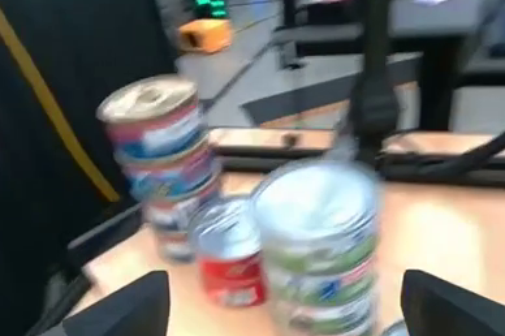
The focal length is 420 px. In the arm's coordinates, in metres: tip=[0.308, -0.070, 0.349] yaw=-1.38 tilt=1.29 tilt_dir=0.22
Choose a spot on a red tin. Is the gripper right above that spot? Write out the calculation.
Red tin: at (233, 254)
Going straight down, the gripper lands: below the picture
Gap right in the picture ≈ -0.035 m
Gap up in the picture ≈ 0.191 m
Picture right, in the arm's axes = (cos(yaw), sin(yaw)) = (cos(-1.38), sin(-1.38)) = (0.190, -0.982)
Picture up, in the arm's axes = (-sin(yaw), cos(yaw)) = (0.982, 0.190)
Move = gap right × picture right + gap up × picture up = -0.035 × (0.190, -0.982) + 0.191 × (0.982, 0.190) = (0.181, 0.071) m
Goal = tip + move = (0.308, -0.070) + (0.181, 0.071) = (0.489, 0.001) m
Distance to move = √(0.181² + 0.071²) = 0.194 m
Lined up (within 0.02 m)? 0.194 ≥ 0.02, so no
